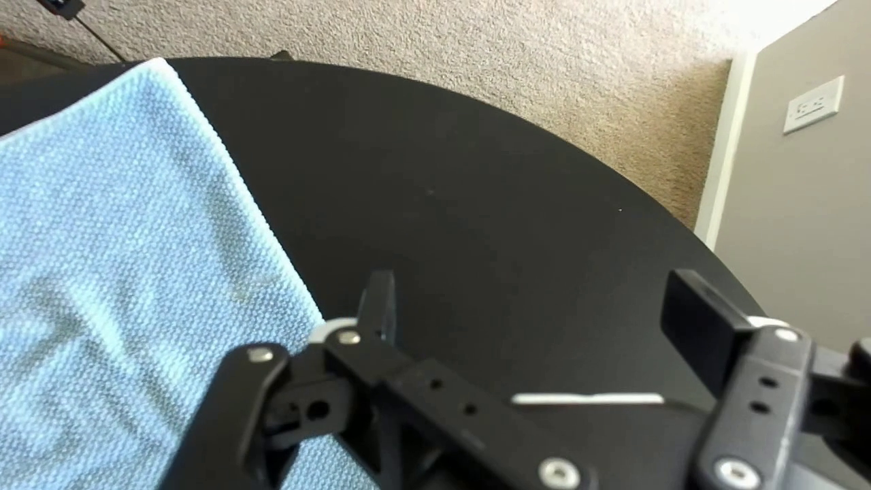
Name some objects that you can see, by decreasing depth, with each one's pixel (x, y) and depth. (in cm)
1. white electrical outlet: [821, 102]; 103.4 cm
2. light blue towel: [135, 253]; 36.8 cm

